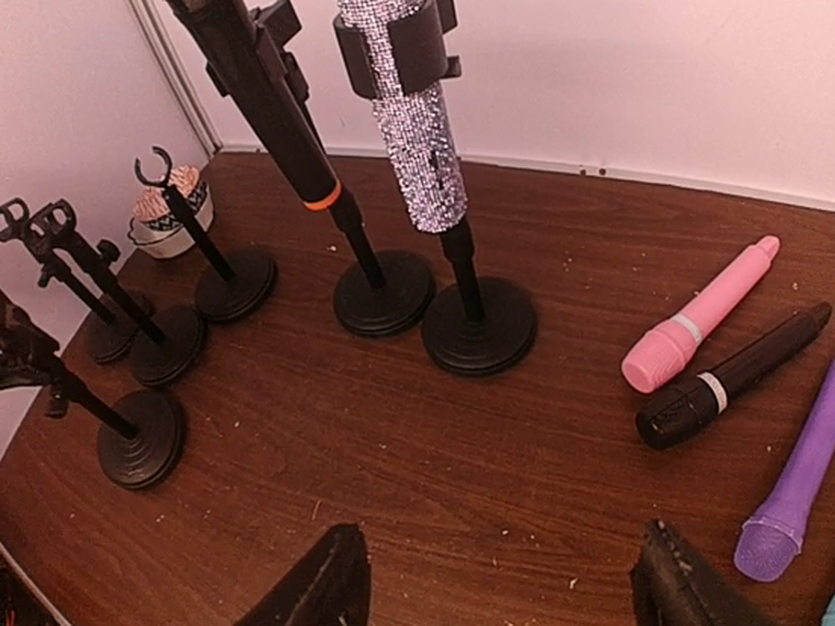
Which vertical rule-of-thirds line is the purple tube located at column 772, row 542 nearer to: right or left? right
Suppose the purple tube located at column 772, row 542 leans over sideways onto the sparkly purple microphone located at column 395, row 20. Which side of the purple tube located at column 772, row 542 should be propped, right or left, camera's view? left
